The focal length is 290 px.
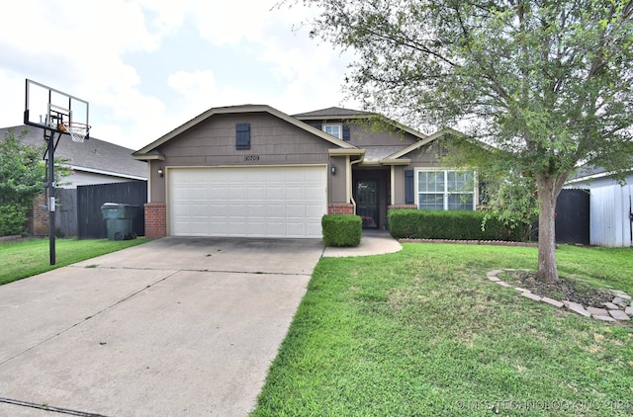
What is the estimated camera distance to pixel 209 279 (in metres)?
5.04

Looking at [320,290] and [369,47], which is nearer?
[320,290]

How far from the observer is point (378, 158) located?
11836 mm

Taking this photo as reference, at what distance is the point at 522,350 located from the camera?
2.72 m

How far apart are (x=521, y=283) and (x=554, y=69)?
3175 millimetres

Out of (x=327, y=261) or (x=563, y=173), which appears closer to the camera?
(x=563, y=173)

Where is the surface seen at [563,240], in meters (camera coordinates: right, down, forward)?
(8.35, 1.09, 9.87)

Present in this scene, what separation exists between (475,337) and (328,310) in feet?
5.23

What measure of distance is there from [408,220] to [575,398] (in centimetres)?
768

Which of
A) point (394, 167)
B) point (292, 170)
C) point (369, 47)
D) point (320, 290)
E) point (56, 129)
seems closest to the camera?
point (320, 290)

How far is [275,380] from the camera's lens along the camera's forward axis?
2.29m

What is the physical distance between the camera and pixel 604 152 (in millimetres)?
4234

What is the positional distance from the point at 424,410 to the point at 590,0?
5.02 metres

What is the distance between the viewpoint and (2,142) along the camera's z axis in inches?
410

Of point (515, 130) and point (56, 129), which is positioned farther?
point (56, 129)

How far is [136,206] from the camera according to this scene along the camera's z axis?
994 centimetres

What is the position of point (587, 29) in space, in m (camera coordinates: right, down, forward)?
(3.11, -2.06, 3.34)

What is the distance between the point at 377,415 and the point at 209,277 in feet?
13.1

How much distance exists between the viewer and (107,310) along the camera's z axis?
3.73m

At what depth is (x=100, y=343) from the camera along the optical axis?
9.61ft

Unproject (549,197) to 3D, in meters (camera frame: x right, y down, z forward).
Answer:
(3.80, -0.19, 4.76)

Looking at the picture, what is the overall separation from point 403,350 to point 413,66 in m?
4.68

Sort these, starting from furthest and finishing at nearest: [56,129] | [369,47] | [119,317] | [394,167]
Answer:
[394,167] > [56,129] > [369,47] > [119,317]
